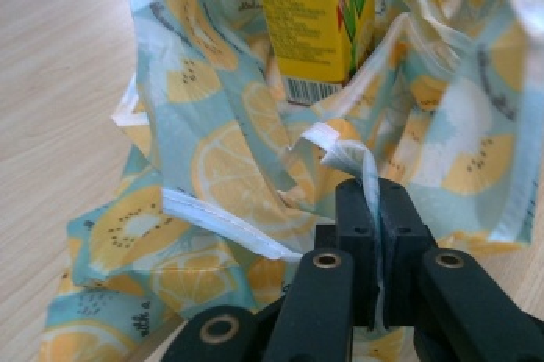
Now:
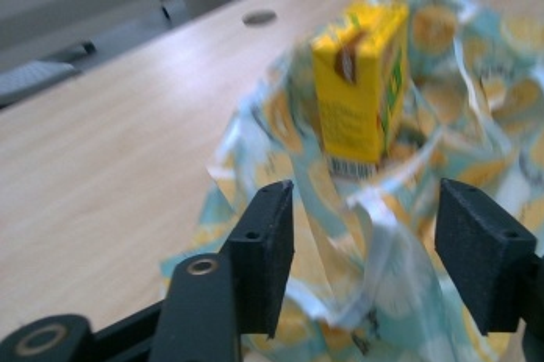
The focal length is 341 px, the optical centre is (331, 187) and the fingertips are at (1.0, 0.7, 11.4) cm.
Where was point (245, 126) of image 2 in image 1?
[142, 25]
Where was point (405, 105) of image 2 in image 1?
[377, 6]
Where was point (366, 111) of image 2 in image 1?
[323, 7]
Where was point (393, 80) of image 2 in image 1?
out of view
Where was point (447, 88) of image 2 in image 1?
out of view
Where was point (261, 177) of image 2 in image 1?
[178, 91]
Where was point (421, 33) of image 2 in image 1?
out of view
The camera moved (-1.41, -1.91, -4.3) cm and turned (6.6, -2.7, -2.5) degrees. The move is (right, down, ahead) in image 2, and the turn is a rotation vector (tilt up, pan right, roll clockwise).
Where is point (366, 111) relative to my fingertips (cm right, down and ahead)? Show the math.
Same point in image 1: (323, 7)
Lens distortion: small
Corrected for the turn = (323, 7) rotated by (-6.6, 2.7, 2.5) degrees = (346, 55)
Parallax in y = 55 − 111 = -56 px
Pixels from centre = 55 − 187 = -132 px
Depth = (focal length × move down − pixels from centre × move ahead) / parallax = (341 × (-1.91) − (-132) × (-4.3)) / (-56) = (-651.31 − 567.6) / (-56) = -1218.91 / (-56) = 21.8 cm
Right of the camera = (x − centre x) × depth / focal length = (366 − 331) × 21.8 / 341 = 2.2 cm
Down from the camera = (y − centre y) × depth / focal length = (111 − 187) × 21.8 / 341 = -4.9 cm
Offset = (right, down, depth) − fingertips = (2.2, -4.9, 21.8) − (1.0, 0.7, 11.4) = (1.2, -5.6, 10.4) cm
If I closed now, would that point be between the fingertips? no
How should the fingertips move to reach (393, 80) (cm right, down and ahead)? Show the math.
Same point in image 1: out of view, so can't triangulate
Estimated depth ≈ 22.0 cm
Right of the camera = (x − centre x) × depth / focal length = (393 − 331) × 22.0 / 341 = 4.0 cm
Down from the camera = (y − centre y) × depth / focal length = (80 − 187) × 22.0 / 341 = -6.9 cm
Offset = (right, down, depth) − fingertips = (4.0, -6.9, 22.0) − (1.0, 0.7, 11.4) = (3.0, -7.6, 10.6) cm
If I closed now, would that point be between the fingertips? no
